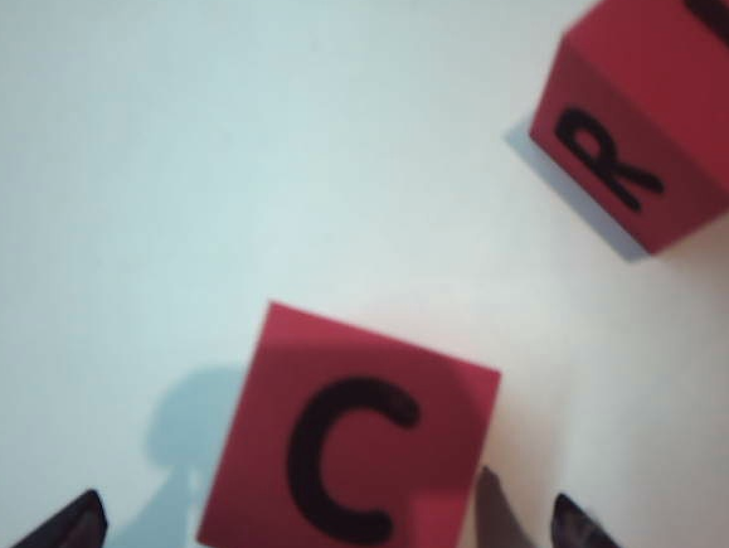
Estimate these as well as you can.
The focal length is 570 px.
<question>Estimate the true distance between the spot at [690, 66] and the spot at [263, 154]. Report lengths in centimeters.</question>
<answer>The distance is about 11.8 centimeters.</answer>
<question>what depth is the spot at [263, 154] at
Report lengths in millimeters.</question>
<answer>It's 182 millimeters away.</answer>
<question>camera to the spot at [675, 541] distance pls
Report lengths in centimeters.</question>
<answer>About 14.9 centimeters from the camera.</answer>
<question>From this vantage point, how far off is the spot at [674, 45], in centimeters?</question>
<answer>It's about 11.9 centimeters away.</answer>
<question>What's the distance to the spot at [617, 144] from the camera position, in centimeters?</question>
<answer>It's 13.5 centimeters away.</answer>
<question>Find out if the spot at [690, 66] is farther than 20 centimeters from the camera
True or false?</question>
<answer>False</answer>
